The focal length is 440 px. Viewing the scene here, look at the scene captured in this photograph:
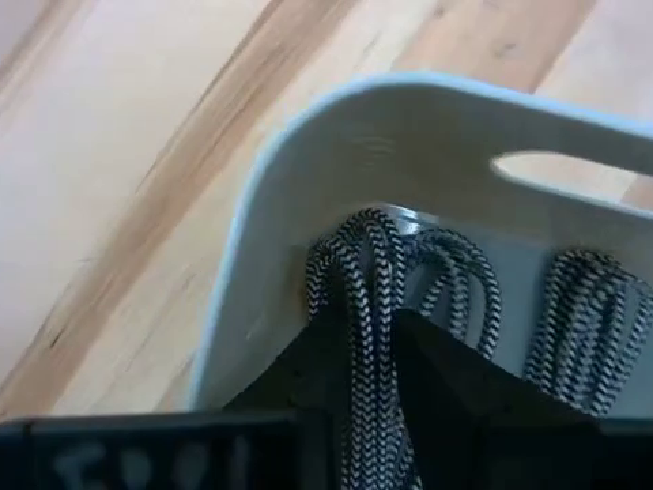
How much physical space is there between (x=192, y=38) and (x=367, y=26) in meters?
0.06

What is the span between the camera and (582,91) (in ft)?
0.47

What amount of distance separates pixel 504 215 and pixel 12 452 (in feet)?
0.35

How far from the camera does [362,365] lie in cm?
9.5

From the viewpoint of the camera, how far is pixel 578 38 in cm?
14.4

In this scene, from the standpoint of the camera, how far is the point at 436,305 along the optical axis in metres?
0.10

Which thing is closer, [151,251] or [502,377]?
[502,377]

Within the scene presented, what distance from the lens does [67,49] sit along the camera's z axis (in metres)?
0.14

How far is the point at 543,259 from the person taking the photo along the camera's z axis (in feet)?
0.37

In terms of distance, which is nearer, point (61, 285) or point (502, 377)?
point (502, 377)

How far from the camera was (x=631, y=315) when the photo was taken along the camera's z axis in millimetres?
111

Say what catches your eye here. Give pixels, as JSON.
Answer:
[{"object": "white bin", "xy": [302, 150]}]

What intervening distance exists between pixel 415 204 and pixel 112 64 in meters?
0.10

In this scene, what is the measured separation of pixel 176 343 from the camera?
0.14 m

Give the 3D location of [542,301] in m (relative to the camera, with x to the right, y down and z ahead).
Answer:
(0.056, 0.015, 0.113)

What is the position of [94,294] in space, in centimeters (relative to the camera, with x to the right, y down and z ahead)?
(-7.2, 1.5, 13.7)

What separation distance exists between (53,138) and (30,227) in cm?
2.8
